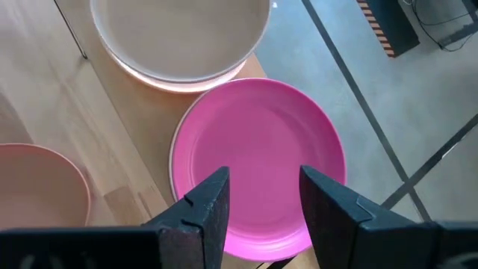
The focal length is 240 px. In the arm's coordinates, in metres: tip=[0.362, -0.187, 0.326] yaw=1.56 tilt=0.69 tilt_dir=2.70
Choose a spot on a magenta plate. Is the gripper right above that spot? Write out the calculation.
Magenta plate: at (261, 150)
Spot straight below the gripper: (186, 192)
Error right in the picture ~ 0.069 m
Error up in the picture ~ 0.046 m
Picture right, in the arm's axes = (cos(yaw), sin(yaw)) = (cos(1.56), sin(1.56)) = (0.011, 1.000)
Picture up, in the arm's axes = (-sin(yaw), cos(yaw)) = (-1.000, 0.011)
Move = error right * picture right + error up * picture up = 0.069 * (0.011, 1.000) + 0.046 * (-1.000, 0.011) = (-0.045, 0.070) m
Target = tip + move = (0.362, -0.187) + (-0.045, 0.070) = (0.317, -0.117) m
Length of the move = sqrt((-0.045)**2 + 0.070**2) = 0.083 m
Lined up (within 0.02 m)? 0.083 >= 0.02, so no
